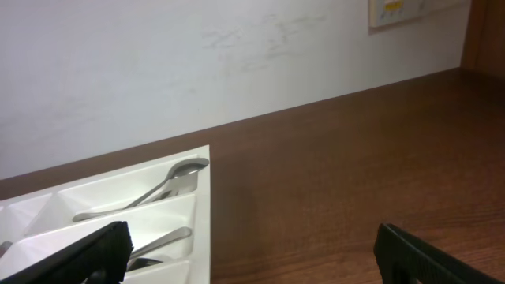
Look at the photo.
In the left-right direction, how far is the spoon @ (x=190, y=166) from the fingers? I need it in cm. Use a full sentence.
To line the gripper up with the spoon @ (x=190, y=166), it needs to move 9.3 cm left.
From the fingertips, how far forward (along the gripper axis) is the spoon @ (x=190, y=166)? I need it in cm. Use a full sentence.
The along-axis distance from the fingertips to the spoon @ (x=190, y=166) works out to 26.9 cm.
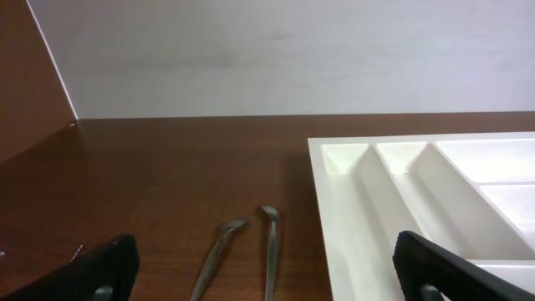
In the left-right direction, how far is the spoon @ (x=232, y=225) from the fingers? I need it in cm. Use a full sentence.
To line the gripper up with the spoon @ (x=232, y=225), it needs to move 4.4 cm left.
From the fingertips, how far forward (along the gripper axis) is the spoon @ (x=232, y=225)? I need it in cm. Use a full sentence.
The along-axis distance from the fingertips to the spoon @ (x=232, y=225) works out to 19.1 cm.
